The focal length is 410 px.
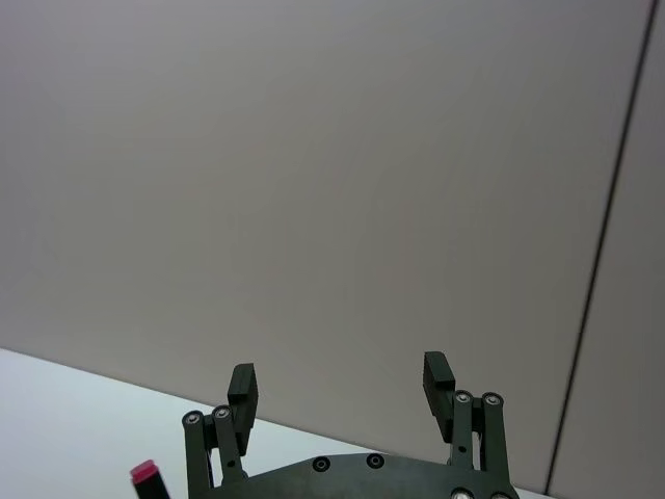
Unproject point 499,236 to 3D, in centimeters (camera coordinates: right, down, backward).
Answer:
(15.5, -1.2, -37.6)

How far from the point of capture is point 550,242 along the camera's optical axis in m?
0.363

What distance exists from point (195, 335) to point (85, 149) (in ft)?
0.895

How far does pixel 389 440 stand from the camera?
451mm

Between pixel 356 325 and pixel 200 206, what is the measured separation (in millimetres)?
225

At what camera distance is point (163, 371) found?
0.537 metres

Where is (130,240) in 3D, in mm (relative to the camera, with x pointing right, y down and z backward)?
(-253, -12, -515)

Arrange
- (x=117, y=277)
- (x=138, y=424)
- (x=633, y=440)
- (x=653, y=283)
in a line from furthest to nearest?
(x=117, y=277)
(x=138, y=424)
(x=633, y=440)
(x=653, y=283)

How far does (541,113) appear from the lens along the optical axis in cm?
34.7

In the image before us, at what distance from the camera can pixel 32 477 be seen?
395 mm

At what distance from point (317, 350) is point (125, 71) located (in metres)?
0.392

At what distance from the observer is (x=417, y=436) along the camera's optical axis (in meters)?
0.440

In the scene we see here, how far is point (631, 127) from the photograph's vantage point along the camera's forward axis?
0.329 m

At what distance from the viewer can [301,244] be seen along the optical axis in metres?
0.441

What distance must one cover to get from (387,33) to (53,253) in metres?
0.519

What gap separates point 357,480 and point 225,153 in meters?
0.406

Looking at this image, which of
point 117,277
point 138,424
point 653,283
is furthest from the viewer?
point 117,277

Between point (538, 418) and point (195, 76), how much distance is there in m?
0.500

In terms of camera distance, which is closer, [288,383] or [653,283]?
[653,283]

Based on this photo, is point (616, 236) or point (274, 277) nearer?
point (616, 236)

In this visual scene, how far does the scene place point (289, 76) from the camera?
0.411 metres

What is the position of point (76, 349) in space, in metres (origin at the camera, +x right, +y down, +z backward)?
(-0.365, 0.144, -0.582)

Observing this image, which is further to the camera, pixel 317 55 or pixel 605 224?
pixel 317 55
